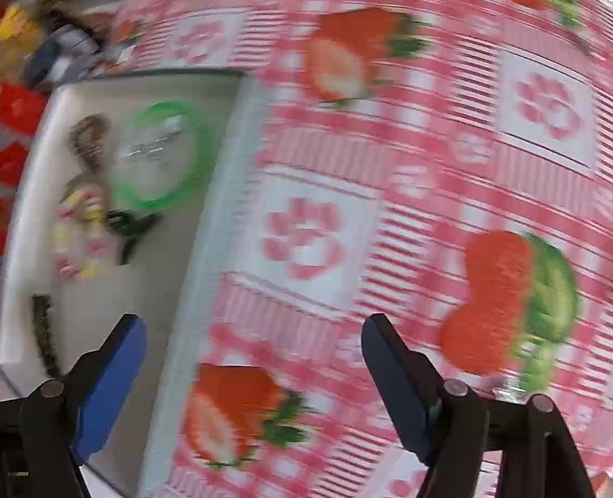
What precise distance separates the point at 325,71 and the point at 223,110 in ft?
0.232

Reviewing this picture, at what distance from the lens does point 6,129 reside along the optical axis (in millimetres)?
307

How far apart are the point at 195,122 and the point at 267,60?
0.066 metres

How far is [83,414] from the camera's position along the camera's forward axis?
0.060 metres

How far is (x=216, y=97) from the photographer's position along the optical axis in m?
0.197

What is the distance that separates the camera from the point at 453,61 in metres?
0.172

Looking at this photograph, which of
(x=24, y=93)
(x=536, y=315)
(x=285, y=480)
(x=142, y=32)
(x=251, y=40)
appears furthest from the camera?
(x=24, y=93)

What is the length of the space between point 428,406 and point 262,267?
0.135 m

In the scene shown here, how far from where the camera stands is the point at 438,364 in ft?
0.537

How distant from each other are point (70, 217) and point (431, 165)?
0.884 feet

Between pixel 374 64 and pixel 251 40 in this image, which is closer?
pixel 374 64

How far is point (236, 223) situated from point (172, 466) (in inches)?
7.25

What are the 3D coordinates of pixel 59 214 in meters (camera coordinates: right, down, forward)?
(-0.199, -0.026, 0.221)

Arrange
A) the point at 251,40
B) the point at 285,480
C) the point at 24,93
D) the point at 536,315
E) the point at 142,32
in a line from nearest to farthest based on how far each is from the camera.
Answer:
the point at 536,315 → the point at 285,480 → the point at 251,40 → the point at 142,32 → the point at 24,93

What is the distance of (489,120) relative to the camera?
16.5 cm

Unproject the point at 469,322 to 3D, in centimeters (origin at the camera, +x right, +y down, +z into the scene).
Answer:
(8.7, 3.9, 16.1)

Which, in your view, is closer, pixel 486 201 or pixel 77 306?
pixel 486 201

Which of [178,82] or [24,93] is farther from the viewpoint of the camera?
[24,93]

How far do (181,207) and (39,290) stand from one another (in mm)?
181

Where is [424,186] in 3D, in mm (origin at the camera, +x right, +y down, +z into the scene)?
(65, -32, 173)

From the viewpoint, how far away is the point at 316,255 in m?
0.185

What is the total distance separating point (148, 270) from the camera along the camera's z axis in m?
0.207

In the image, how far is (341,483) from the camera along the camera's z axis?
170mm
